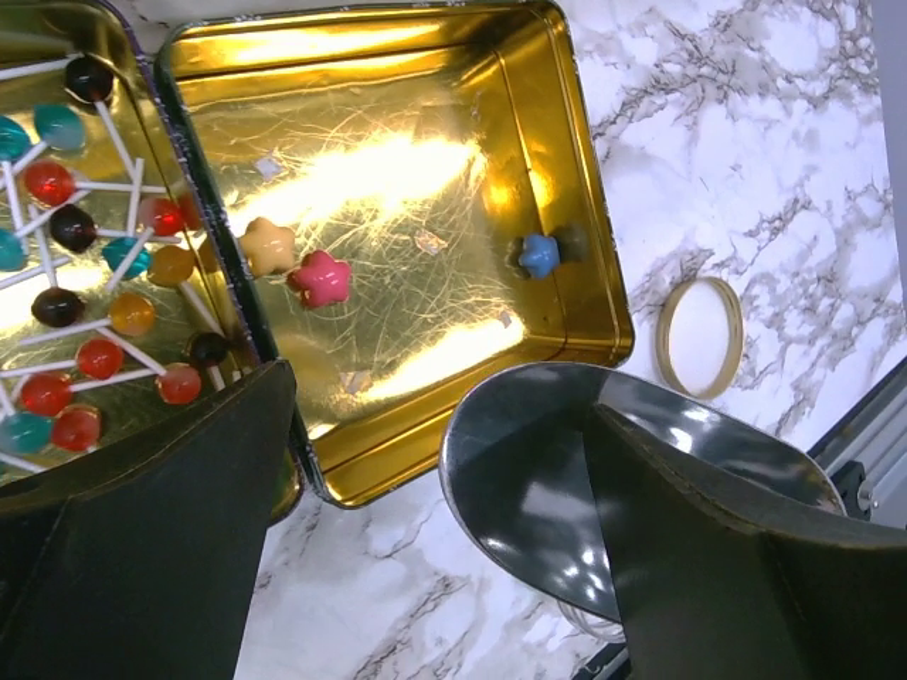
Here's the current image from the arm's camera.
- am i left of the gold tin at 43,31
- No
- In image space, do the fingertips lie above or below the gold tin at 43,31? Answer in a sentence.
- In the image, the fingertips are below the gold tin at 43,31.
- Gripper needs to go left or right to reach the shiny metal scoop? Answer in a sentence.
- In the photo, the shiny metal scoop is found to the right of the gripper.
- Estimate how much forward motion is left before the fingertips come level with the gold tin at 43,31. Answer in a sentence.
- Depth-wise, along the approach, the gold tin at 43,31 lies in front of the fingers by 10.9 cm.
